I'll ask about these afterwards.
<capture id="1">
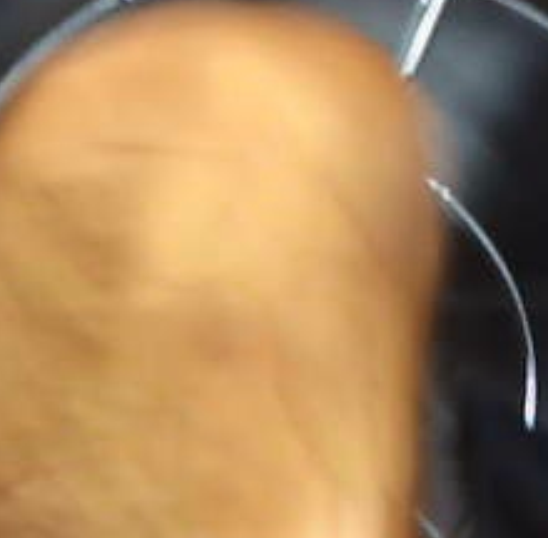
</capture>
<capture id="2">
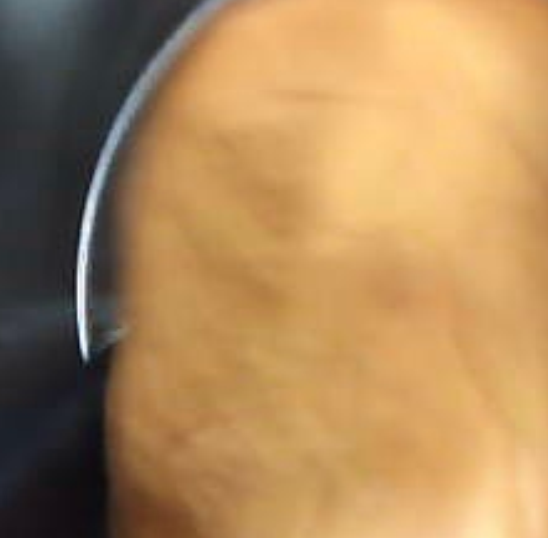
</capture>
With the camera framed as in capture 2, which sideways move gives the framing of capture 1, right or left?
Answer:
right
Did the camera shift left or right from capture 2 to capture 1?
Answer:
right
